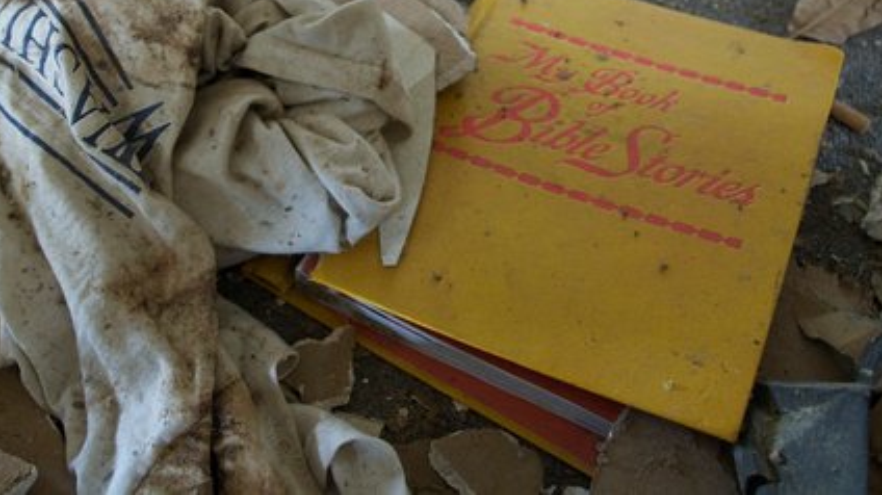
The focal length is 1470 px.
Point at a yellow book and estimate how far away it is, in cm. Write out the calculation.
Pixel: (610, 196)
Opposite edges: (444, 333), (797, 42)
Span in pixels = sqrt((797 - 444)^2 + (333 - 42)^2) = 457 px
Physical span ≈ 20.5 cm
Distance from the camera = focal length * physical span / span in pixels = 1470 * 20.5 / 457 = 65.9 cm
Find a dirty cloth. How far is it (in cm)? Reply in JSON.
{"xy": [125, 190], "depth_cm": 60.3}
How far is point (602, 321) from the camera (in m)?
0.621
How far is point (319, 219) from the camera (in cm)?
62.3
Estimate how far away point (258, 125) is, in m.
0.630
